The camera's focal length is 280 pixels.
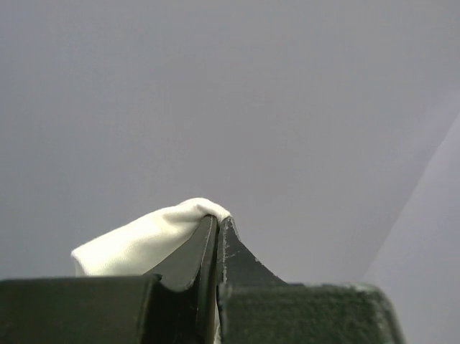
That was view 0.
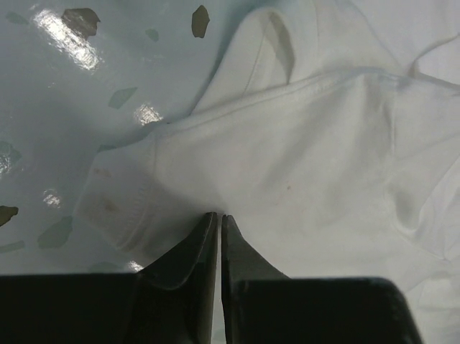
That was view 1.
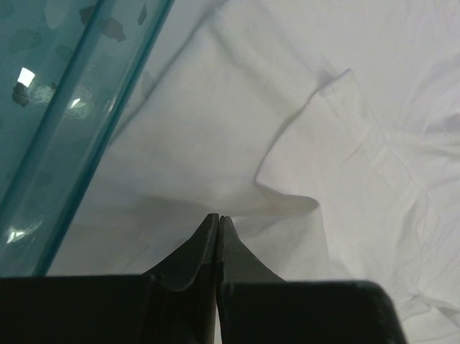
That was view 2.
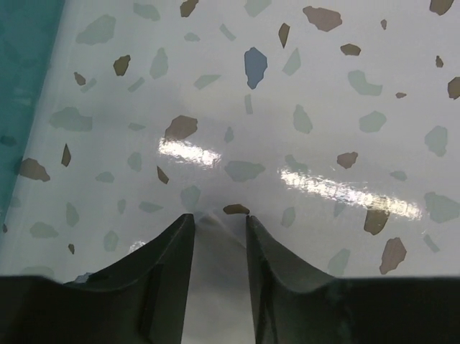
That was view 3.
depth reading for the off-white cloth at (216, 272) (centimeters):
15.5
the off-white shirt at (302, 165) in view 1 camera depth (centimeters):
16.5
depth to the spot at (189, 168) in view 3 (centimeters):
15.4
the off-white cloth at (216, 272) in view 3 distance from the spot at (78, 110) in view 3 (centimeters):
12.0
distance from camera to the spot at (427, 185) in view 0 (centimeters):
83.9
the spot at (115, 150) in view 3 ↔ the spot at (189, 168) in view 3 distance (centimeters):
4.4
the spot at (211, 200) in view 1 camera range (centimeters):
14.9
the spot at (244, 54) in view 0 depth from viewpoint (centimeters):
58.7
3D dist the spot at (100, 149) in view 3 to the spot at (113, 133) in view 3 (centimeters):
1.2
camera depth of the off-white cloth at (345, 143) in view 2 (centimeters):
20.1
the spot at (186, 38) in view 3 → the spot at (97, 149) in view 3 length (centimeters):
7.9
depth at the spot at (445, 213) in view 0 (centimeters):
78.8
